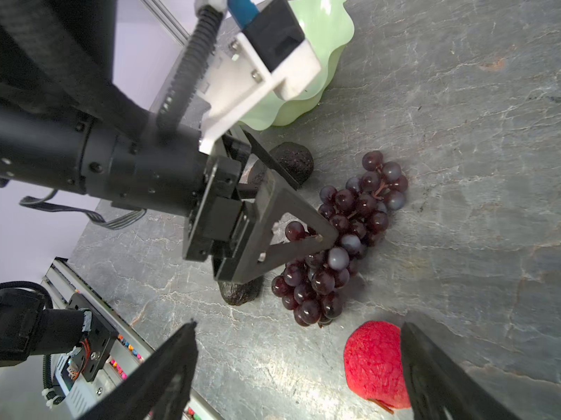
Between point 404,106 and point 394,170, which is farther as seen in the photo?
point 404,106

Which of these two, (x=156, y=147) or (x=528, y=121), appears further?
(x=528, y=121)

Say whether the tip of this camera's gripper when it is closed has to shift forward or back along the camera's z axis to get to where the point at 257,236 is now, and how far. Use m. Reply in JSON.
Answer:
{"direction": "forward", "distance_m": 0.041}

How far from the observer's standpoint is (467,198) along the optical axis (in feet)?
0.646

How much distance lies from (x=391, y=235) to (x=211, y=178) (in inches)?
6.97

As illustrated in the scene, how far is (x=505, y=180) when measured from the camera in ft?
0.608

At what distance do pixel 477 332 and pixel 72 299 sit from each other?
2.166 feet

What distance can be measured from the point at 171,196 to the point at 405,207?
0.667ft

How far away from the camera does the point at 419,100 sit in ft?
0.832

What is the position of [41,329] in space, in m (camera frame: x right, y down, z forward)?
(-0.348, 0.163, 0.378)

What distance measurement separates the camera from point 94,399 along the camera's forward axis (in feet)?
1.228

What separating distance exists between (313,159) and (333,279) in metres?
0.162

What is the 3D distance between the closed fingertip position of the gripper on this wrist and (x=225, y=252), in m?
0.067

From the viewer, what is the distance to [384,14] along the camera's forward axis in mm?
329

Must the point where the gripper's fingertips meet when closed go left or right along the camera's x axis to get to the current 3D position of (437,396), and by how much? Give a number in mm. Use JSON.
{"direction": "right", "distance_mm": 41}

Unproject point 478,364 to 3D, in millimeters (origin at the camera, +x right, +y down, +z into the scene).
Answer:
(141, 103, 161)

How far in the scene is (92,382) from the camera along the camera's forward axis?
15.34 inches

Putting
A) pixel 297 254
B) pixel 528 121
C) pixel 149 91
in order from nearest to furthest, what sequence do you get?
pixel 297 254 < pixel 528 121 < pixel 149 91

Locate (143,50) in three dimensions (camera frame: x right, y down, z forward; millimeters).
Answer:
(-415, -457, 738)

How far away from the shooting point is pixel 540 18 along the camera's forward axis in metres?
0.211

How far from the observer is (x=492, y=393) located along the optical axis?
0.152m

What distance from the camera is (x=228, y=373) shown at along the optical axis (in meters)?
0.269

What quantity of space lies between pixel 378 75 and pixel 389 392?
31.8 centimetres

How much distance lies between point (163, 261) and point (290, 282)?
11.14 inches

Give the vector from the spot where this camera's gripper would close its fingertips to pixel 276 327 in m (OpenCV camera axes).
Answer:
(-0.009, 0.070, 0.160)

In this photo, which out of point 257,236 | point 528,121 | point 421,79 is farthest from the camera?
point 421,79

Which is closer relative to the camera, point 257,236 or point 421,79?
point 257,236
